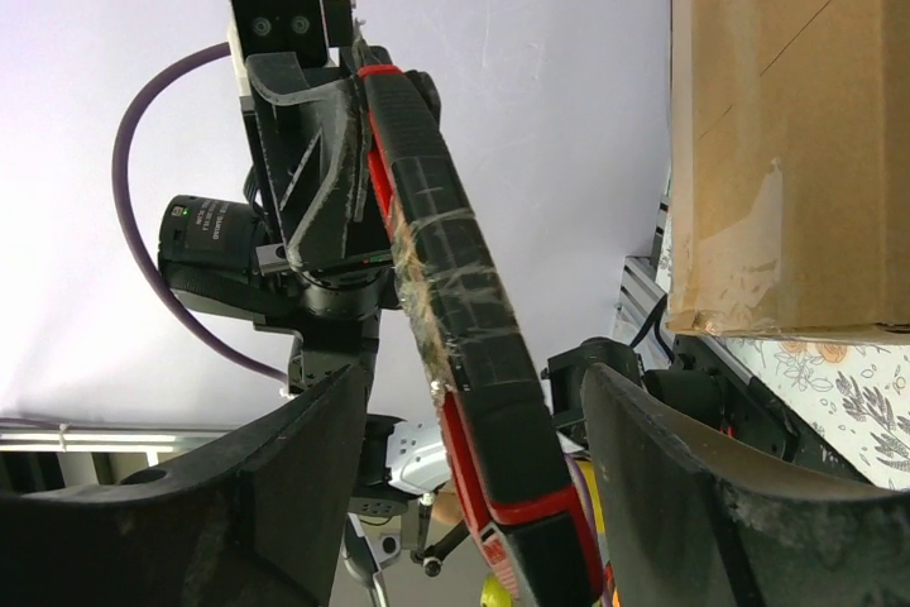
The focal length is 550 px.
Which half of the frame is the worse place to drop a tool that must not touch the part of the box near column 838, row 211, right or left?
Right

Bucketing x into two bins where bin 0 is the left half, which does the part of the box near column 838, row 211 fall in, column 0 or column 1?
Column 1

